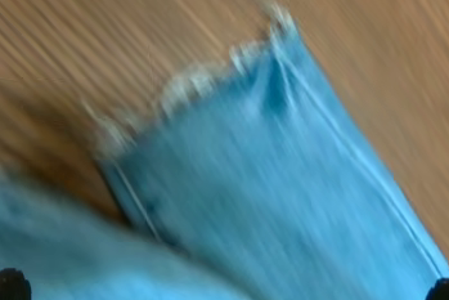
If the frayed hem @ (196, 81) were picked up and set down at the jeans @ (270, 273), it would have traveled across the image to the right.
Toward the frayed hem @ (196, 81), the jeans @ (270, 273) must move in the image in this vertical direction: up.
